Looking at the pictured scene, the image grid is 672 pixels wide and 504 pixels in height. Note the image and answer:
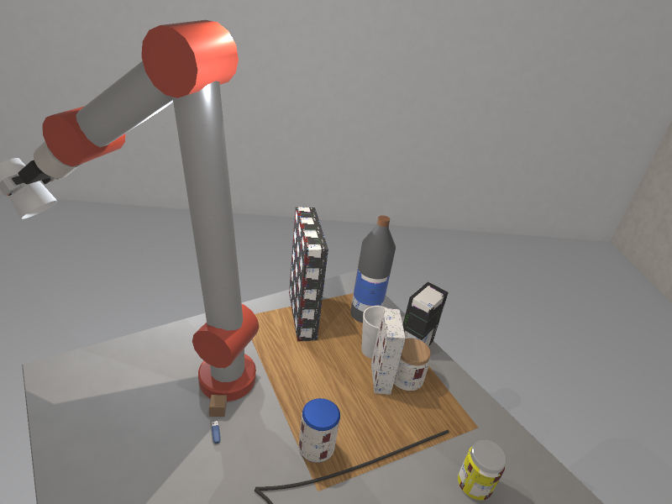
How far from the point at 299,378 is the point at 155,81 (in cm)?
71.0

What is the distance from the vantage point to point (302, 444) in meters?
0.911

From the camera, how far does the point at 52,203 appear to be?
1062mm

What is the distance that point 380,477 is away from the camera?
91.3 cm

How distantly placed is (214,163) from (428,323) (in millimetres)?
657

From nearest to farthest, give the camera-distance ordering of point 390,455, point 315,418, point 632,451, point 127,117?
point 127,117 < point 315,418 < point 390,455 < point 632,451

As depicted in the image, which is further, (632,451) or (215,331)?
(632,451)

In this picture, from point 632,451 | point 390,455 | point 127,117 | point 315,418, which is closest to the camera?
point 127,117

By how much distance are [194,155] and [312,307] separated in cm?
52.0

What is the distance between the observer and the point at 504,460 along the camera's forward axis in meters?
0.858

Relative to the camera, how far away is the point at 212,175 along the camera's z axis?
773 millimetres

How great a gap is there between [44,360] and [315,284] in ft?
2.099

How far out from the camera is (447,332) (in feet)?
8.787

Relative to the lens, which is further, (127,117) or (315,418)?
(315,418)

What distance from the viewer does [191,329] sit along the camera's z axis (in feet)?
3.912

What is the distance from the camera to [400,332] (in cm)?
100.3

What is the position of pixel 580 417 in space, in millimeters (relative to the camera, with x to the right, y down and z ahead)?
(1197, 807, 2267)

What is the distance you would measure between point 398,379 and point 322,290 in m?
0.276

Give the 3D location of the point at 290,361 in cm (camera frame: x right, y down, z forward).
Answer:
(-11.2, 26.9, 113.9)

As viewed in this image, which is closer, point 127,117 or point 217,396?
point 127,117

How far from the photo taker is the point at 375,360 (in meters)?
1.110

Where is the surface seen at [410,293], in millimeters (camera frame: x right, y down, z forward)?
(473, 264, 2948)

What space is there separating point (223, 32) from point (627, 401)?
8.564ft
